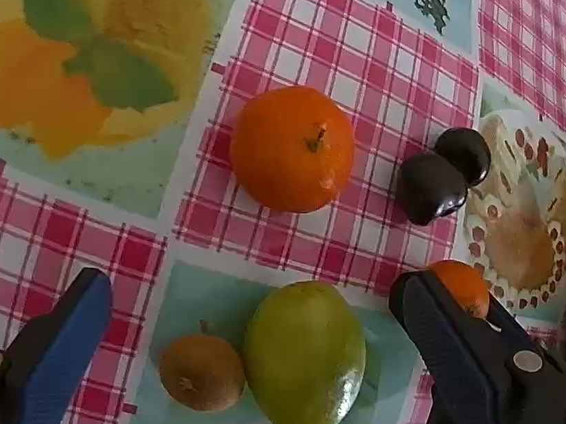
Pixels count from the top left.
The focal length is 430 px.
Q1. If the brown fruit at (200, 365) were pushed toward the right edge of the photo, would it get horizontally farther from the tangerine at (291, 150)?
A1. no

Q2. Suppose the tangerine at (291, 150) and the brown fruit at (200, 365) swapped spots. In the image, which side of the tangerine at (291, 150) would the brown fruit at (200, 365) then be on: left or right?
A2. right

Q3. If this photo were flipped upside down, would the tangerine at (291, 150) appear below the brown fruit at (200, 365)?
A3. yes

